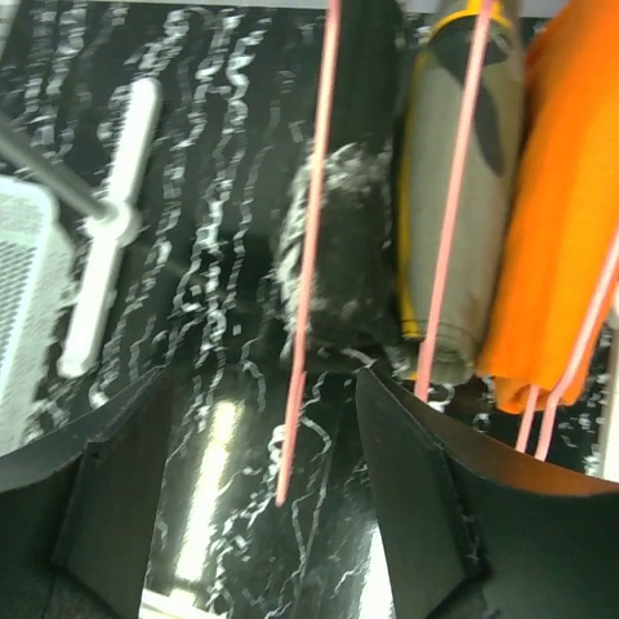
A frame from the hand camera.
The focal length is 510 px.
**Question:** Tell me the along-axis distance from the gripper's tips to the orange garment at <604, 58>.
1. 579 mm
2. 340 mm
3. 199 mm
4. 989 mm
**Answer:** 3

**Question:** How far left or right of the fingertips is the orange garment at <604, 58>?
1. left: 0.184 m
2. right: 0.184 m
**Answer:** 2

